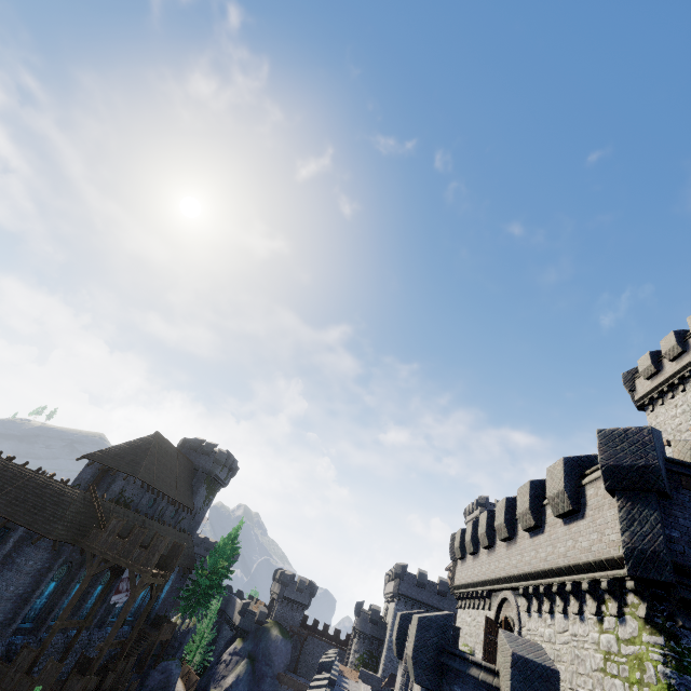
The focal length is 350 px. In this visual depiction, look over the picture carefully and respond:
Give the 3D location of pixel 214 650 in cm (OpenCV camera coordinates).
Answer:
(-2272, 5283, 5984)

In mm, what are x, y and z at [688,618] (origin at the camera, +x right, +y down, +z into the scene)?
(7918, 6297, 7980)

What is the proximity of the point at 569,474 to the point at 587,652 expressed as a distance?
4995mm

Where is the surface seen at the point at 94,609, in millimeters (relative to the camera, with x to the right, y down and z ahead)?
(-18698, 19663, 25734)

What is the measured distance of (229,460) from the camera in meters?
52.8

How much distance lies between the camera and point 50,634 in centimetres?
2270

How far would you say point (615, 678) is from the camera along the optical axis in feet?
29.1

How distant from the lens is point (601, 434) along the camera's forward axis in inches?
417

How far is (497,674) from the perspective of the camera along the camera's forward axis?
1067 centimetres

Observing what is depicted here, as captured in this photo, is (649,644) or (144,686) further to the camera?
(144,686)

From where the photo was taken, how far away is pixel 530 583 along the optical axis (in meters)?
13.9

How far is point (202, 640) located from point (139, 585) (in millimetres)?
39391

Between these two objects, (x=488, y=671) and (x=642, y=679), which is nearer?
(x=642, y=679)

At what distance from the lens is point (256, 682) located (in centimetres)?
4888

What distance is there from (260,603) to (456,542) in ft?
181

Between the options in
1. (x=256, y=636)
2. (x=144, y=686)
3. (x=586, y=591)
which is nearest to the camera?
(x=586, y=591)

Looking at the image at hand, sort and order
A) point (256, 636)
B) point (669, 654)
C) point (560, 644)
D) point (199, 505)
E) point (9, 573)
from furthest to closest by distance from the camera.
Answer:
point (256, 636) → point (199, 505) → point (9, 573) → point (560, 644) → point (669, 654)

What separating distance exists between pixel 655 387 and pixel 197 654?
66.5 metres

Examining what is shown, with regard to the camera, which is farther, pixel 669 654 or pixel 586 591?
pixel 586 591

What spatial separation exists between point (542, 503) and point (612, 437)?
217 inches

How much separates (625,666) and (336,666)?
36861 millimetres

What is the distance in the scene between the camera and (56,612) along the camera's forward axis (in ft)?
87.3

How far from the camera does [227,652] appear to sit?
171ft
